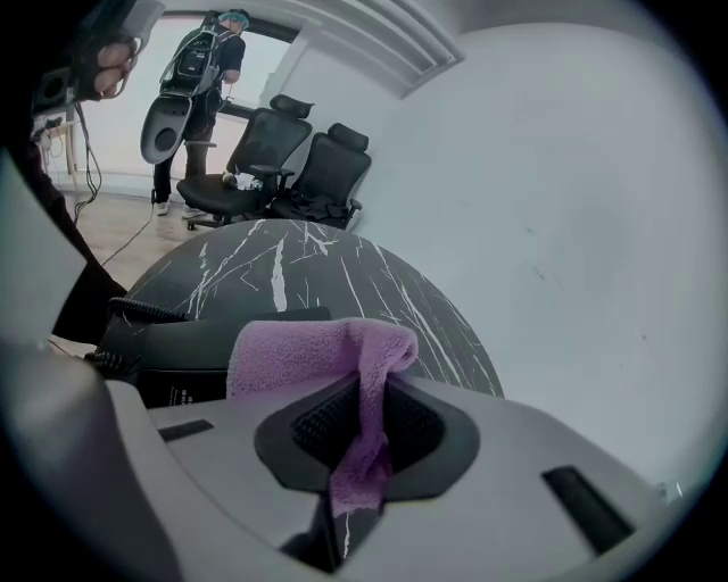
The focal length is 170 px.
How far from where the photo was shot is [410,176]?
878 mm

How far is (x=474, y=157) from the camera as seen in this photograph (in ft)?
1.846

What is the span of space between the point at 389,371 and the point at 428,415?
0.038 meters

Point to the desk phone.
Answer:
(183,354)

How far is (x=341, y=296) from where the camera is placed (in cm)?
31.6

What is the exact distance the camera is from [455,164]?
2.113 ft

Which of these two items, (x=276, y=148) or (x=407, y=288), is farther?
(x=276, y=148)

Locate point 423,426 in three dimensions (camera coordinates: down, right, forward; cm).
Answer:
(6.1, 2.5, 6.2)

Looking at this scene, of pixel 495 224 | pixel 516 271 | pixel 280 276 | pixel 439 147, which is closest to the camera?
pixel 280 276

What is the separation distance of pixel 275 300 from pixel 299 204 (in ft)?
3.460

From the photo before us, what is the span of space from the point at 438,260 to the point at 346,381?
686mm

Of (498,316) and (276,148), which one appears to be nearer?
(498,316)

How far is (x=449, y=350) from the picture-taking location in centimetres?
37.3

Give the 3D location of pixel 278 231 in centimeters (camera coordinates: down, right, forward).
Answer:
(-12.8, -19.8, 34.4)

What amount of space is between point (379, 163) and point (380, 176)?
0.174 metres

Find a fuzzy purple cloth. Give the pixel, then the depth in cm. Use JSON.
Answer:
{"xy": [331, 354], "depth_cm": 10.4}

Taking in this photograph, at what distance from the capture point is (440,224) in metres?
0.694

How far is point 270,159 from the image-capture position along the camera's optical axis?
0.901 metres

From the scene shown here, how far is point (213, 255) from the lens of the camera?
0.709ft
